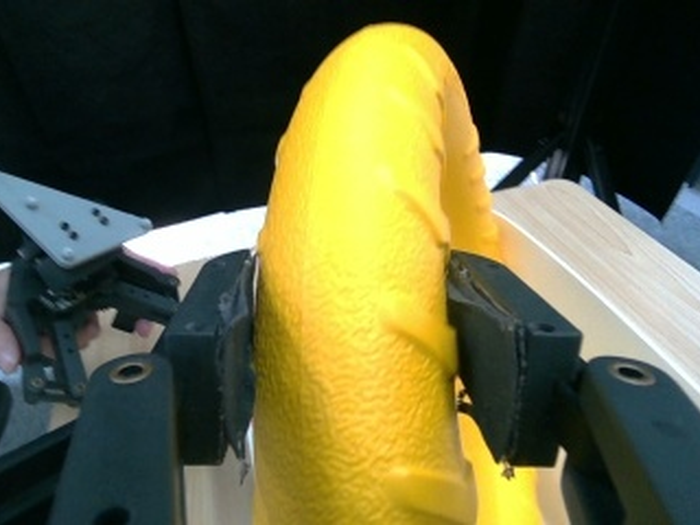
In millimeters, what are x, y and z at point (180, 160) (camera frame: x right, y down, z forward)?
(-462, -277, 1258)

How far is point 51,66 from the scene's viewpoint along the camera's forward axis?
98.7cm

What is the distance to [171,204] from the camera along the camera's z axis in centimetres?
132.3

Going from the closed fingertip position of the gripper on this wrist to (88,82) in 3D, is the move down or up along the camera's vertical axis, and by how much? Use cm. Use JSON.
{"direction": "up", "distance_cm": 42.1}

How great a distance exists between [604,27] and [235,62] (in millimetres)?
911

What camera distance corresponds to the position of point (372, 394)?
0.254ft

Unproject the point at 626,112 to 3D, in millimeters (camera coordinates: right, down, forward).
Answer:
(723, -394, 1306)

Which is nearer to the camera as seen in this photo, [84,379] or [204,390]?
[204,390]

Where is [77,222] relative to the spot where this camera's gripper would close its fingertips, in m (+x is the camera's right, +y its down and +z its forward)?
(-0.155, -0.030, 0.147)

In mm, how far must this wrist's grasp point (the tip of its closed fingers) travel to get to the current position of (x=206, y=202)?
1342

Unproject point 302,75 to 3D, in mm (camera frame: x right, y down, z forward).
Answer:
(-123, -483, 1220)

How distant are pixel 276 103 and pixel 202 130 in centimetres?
21.0

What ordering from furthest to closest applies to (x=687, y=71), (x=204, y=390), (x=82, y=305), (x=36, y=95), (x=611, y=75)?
(x=611, y=75), (x=687, y=71), (x=36, y=95), (x=82, y=305), (x=204, y=390)

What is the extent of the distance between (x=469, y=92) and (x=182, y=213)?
2.997 feet

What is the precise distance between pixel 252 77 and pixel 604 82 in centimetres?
91.5

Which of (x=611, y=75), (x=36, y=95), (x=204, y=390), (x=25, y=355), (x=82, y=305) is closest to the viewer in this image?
(x=204, y=390)

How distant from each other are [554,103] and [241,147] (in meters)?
0.90

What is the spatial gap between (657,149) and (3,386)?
4.750ft

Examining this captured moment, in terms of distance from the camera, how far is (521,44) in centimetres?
127.3

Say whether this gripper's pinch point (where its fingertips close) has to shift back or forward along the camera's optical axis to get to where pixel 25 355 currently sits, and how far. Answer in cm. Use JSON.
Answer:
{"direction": "forward", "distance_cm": 14.1}

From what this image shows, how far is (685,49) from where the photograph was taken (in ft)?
3.74

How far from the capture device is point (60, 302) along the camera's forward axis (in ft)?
0.90

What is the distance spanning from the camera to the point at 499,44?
1.29 metres

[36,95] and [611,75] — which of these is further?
[611,75]

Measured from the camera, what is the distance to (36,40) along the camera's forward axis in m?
0.95

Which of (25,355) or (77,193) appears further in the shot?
(77,193)

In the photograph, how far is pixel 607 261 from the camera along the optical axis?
1.633 feet
